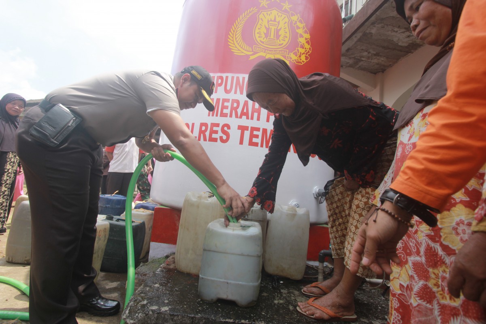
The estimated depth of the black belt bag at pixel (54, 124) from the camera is 1.18 metres.
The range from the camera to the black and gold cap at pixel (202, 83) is 1.56 metres.
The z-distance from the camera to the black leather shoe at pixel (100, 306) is 1.43 metres.
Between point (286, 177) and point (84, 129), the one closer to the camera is point (84, 129).
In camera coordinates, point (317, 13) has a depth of 2.07 metres.
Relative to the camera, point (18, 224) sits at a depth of 1.97 metres.
